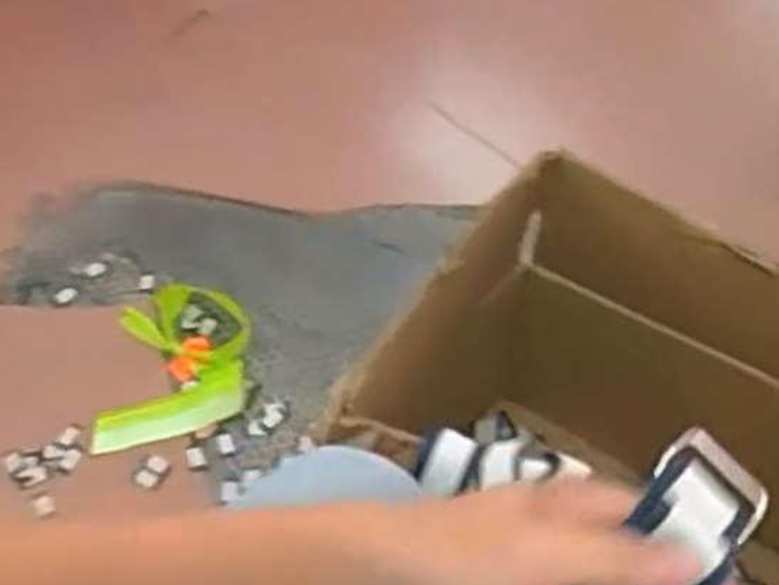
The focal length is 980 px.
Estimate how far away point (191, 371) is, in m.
1.309
